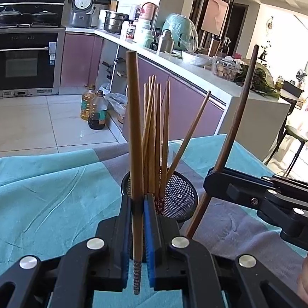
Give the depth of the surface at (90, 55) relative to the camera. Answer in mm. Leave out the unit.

2241

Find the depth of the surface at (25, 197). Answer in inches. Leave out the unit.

10.7

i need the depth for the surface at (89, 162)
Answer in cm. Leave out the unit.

37.3

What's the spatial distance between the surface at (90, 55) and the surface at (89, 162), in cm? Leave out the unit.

227.5

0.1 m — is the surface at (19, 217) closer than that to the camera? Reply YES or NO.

NO

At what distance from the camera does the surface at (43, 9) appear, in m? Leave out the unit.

1.892

